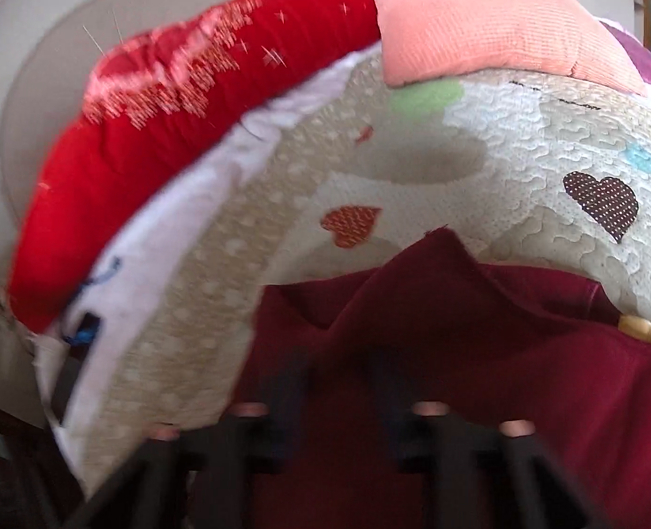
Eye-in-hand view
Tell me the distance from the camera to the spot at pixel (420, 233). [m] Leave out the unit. 0.190
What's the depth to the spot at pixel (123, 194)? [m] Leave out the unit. 0.301
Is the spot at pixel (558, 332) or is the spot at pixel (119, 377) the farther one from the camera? spot at pixel (119, 377)
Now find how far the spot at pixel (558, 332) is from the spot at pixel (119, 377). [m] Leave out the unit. 0.330
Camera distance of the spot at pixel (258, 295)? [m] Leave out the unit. 0.208
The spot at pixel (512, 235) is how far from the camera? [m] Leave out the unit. 0.163
